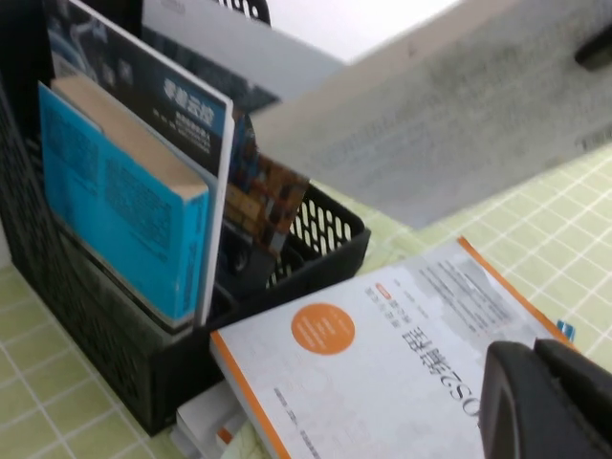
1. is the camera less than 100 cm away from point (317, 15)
yes
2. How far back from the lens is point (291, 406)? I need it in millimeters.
404 mm
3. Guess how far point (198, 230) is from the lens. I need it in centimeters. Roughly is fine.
38 cm
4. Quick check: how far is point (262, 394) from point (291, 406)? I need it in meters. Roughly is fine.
0.02 m
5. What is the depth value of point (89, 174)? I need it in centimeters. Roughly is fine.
42 cm
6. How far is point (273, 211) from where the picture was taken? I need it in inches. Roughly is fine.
19 in
